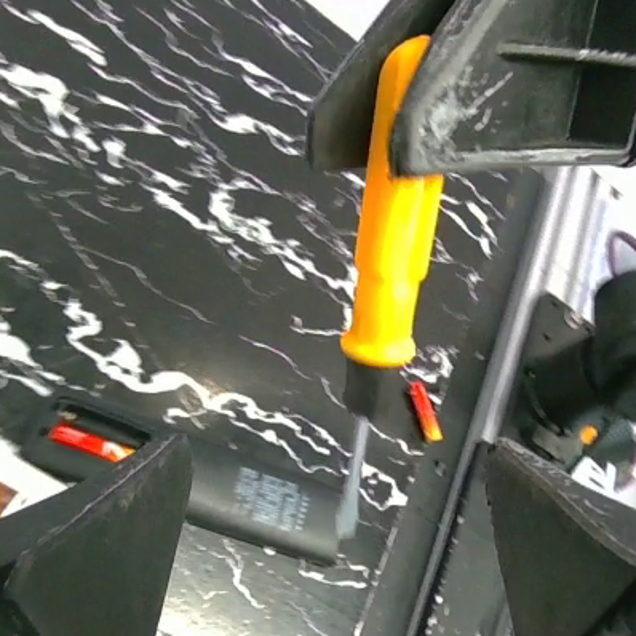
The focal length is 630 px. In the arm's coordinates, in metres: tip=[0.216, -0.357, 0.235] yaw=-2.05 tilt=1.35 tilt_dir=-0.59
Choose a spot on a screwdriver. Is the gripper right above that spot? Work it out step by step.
Screwdriver: pixel (398, 205)
Going straight down, the gripper lands at: (151, 576)
Error right in the image ~ -0.003 m
Error up in the image ~ 0.046 m
Image right, in the arm's axes = (cos(yaw), sin(yaw)) = (cos(-2.05), sin(-2.05)) = (-0.461, -0.887)
Image up, in the arm's axes = (-sin(yaw), cos(yaw)) = (0.887, -0.461)
Move = error right * image right + error up * image up = -0.003 * (-0.461, -0.887) + 0.046 * (0.887, -0.461) = (0.042, -0.019) m
Target = tip + move = (0.216, -0.357) + (0.042, -0.019) = (0.258, -0.376) m
Length of the move = sqrt(0.042**2 + (-0.019)**2) = 0.046 m
Lined up (within 0.02 m)? 0.046 >= 0.02, so no
